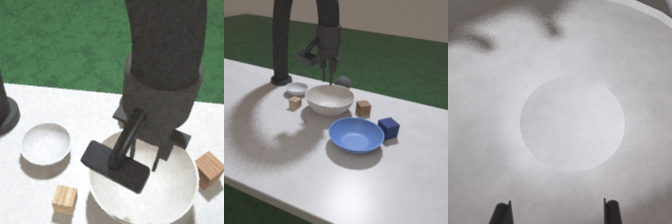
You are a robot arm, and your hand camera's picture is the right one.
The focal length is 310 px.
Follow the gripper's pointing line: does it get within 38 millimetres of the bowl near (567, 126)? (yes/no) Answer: yes
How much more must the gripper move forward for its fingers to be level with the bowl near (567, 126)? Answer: 10.3 centimetres
